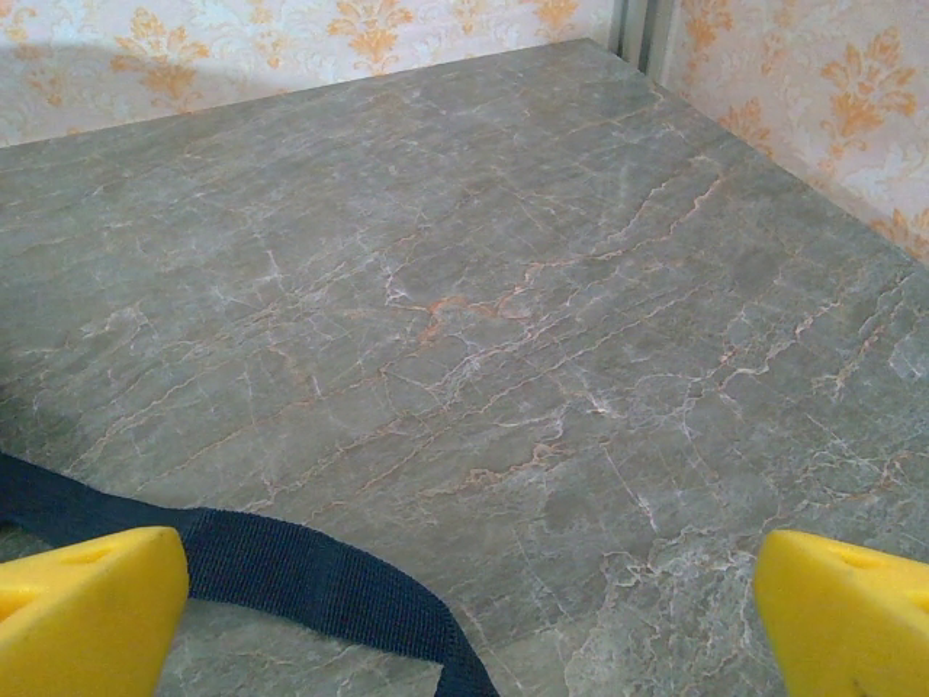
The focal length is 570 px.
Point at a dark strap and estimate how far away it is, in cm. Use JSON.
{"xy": [285, 569], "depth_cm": 15.7}
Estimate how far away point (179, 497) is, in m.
0.187
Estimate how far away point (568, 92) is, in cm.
38.7
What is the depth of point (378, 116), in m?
0.374
